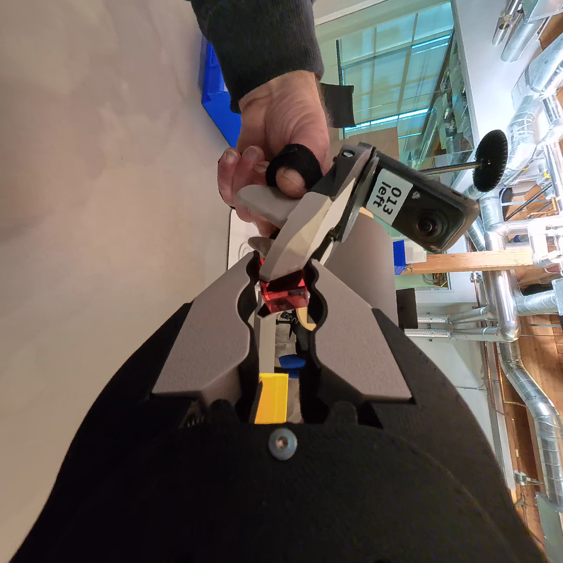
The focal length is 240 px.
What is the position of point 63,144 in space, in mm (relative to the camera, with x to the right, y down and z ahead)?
(-214, -134, 231)

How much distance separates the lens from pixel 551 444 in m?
2.32

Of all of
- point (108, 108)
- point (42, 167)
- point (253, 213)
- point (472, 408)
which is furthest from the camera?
point (472, 408)

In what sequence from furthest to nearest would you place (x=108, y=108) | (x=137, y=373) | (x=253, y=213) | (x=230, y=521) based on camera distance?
(x=108, y=108)
(x=253, y=213)
(x=137, y=373)
(x=230, y=521)

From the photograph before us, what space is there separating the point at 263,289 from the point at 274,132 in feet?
0.46

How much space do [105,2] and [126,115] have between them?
12.0 centimetres

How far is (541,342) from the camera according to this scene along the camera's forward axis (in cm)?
316.7

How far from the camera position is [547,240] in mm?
2327

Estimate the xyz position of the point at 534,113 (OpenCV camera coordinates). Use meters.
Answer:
(2.679, -1.780, 2.505)

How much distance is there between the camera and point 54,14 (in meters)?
0.23

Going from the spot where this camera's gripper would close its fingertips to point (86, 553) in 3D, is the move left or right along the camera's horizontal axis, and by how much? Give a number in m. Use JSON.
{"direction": "left", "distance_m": 0.031}

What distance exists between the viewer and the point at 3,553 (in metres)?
0.18

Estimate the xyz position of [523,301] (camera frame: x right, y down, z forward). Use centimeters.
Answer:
(259.3, 21.9, 253.3)

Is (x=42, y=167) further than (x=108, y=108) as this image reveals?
No

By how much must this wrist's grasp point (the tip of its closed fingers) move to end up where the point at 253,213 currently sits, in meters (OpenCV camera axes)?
(-0.024, -0.041, 0.041)

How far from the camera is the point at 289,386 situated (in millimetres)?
3450

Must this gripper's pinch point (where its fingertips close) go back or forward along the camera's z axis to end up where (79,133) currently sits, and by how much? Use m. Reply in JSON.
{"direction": "forward", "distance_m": 0.093}

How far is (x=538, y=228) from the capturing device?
2215 millimetres

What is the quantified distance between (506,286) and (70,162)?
359.2cm

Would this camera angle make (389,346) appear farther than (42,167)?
No

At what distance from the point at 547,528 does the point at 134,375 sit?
4.17 metres

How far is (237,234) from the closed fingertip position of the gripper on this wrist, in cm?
43.9

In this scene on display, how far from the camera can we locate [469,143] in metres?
3.62

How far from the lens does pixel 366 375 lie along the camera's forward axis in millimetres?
68

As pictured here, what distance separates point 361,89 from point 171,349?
6575 millimetres

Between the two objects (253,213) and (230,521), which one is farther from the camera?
(253,213)

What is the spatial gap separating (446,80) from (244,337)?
20.539 ft
